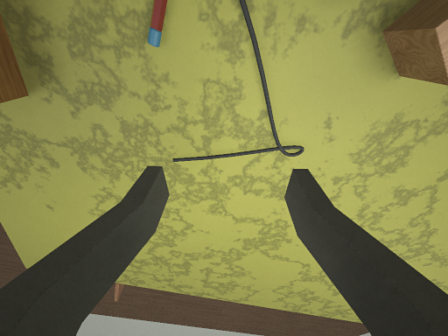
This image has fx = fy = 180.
* **more remote of point (241,5) and point (31,53):** point (31,53)
* **more distant of point (223,255) / point (208,222):** point (223,255)
* **point (208,296) depth beyond point (194,267) (millimetres):** 93
* **viewer distance to point (77,85) (millimetres):** 177
* **distance point (31,53) to point (208,296) (millimetres):** 575
* **estimated 3D distance, point (241,5) to point (194,267) (millimetres):** 437
* **dist point (223,255) to point (77,85) (millimetres):** 354
